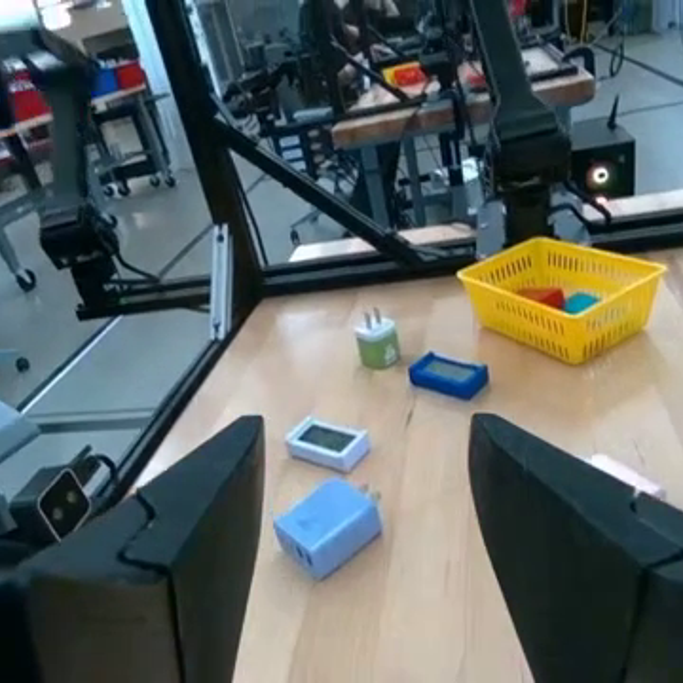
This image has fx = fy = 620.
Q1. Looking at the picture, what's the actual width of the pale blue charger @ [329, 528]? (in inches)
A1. ~2.4 inches

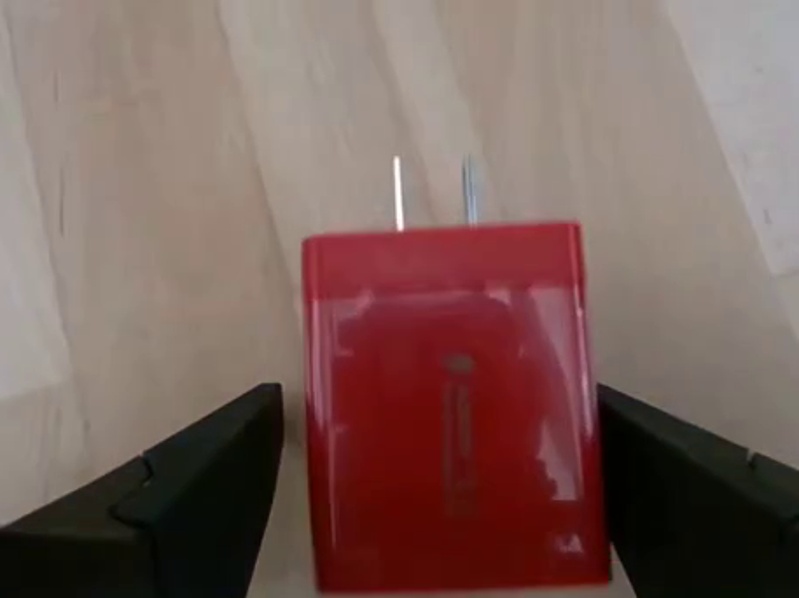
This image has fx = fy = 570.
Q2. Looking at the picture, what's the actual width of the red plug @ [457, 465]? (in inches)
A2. ~1.7 inches

